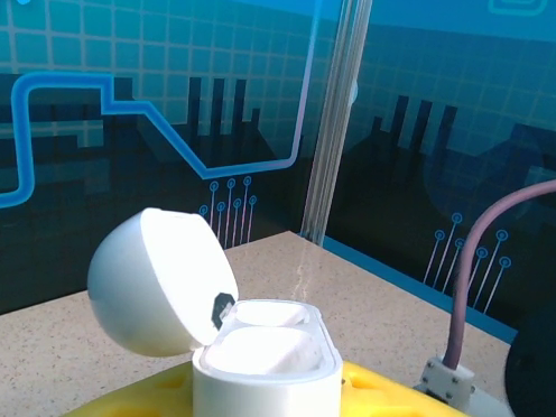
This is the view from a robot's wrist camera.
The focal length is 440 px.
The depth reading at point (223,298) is 8 cm.
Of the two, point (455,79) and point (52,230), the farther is point (455,79).
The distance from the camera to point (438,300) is 75 cm.
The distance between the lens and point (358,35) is 79 cm.
